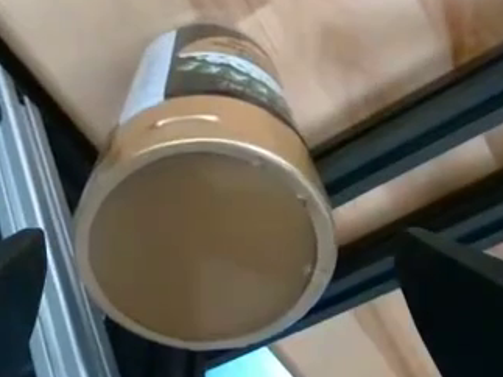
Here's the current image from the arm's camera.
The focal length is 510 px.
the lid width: 5.8 cm.
